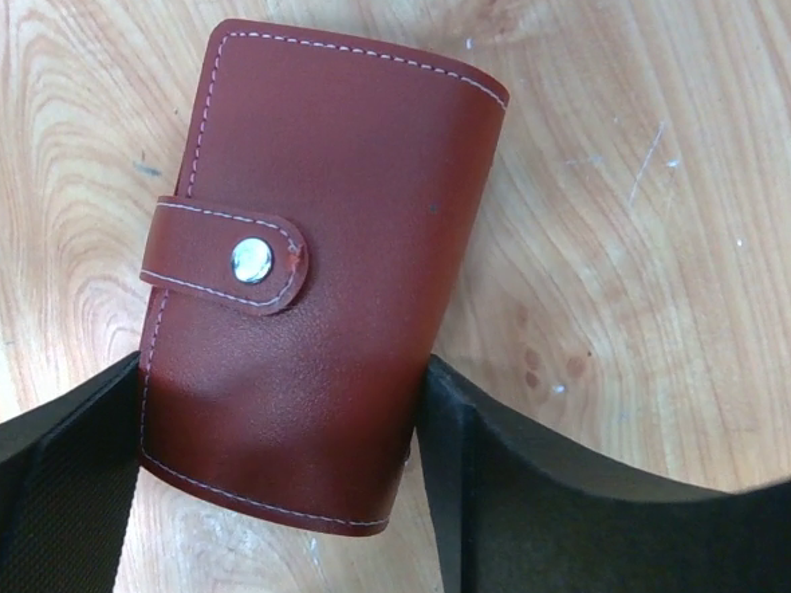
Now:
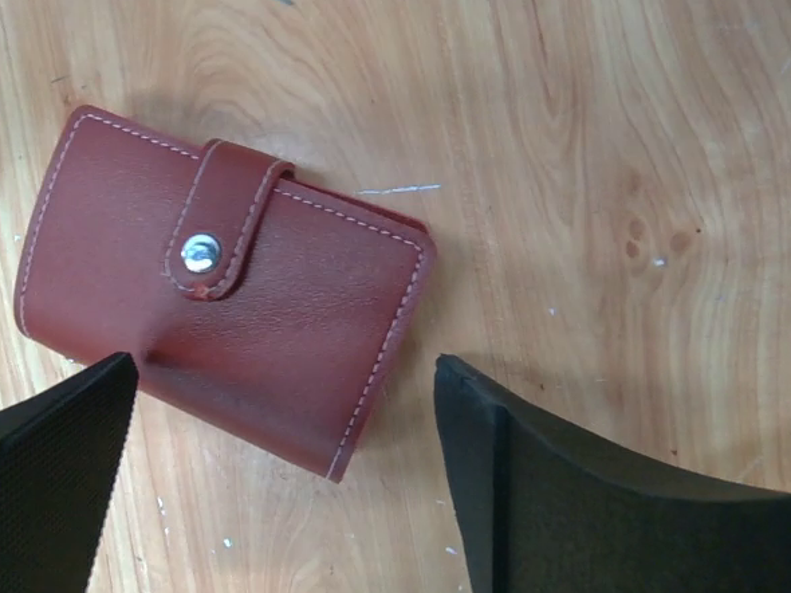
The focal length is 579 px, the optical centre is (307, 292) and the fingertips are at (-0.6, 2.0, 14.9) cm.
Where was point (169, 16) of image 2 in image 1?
[31, 196]
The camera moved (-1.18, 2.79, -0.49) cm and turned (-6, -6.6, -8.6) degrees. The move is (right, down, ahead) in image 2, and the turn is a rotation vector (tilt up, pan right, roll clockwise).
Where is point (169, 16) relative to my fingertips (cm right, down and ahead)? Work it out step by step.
In image 1: (31, 196)
Lens distortion: small
With the camera's turn undone = (31, 196) rotated by (6, 6.6, 8.6) degrees = (124, 103)
Shift in y = 103 - 16 = 87 px
Pixels from centre = 103 - 292 = -189 px
Depth = (focal length × move down - pixels from centre × move ahead) / shift = (579 × 2.79 - (-189) × (-0.49)) / 87 = (1615.41 - 92.61) / 87 = 1522.8 / 87 = 17.5 cm
Right of the camera = (x - centre x) × depth / focal length = (169 - 307) × 17.5 / 579 = -4.2 cm
Down from the camera = (y - centre y) × depth / focal length = (16 - 292) × 17.5 / 579 = -8.3 cm
From the fingertips = (right, down, depth) - fingertips = (-4.2, -8.3, 17.5) - (-0.6, 2.0, 14.9) = (-3.6, -10.3, 2.6) cm
Is that point where the fingertips would close? no
